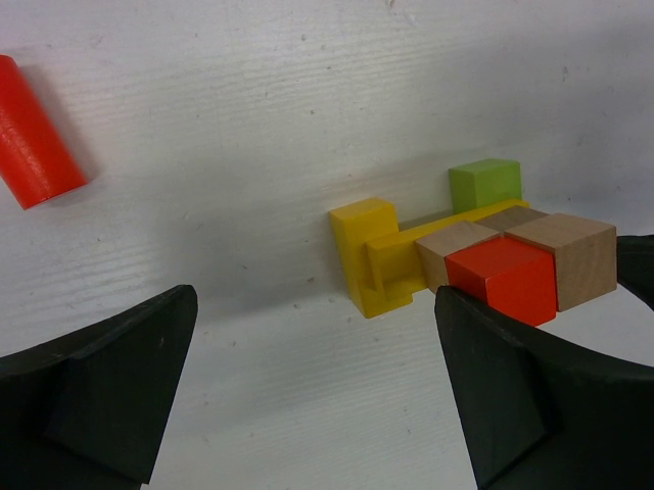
If the jaws kept going straight ahead, would they pass within 49 mm of the red cylinder at x=39, y=170?
[A] No
[B] Yes
-> A
sideways offset the red cube at x=507, y=273 vs gripper
[A] right: 65 mm
[B] left: 65 mm
-> A
How much more forward travel do the fingers need to be level with the green block at x=484, y=183?
[A] 41 mm
[B] 108 mm
[C] 66 mm
[D] 176 mm
-> C
Measure the sideways offset of the yellow block at x=399, y=278 from the jaws.
[A] left: 37 mm
[B] right: 37 mm
-> B
lateral delta fingertips to the green block at x=484, y=183
[A] right: 80 mm
[B] left: 80 mm
-> A
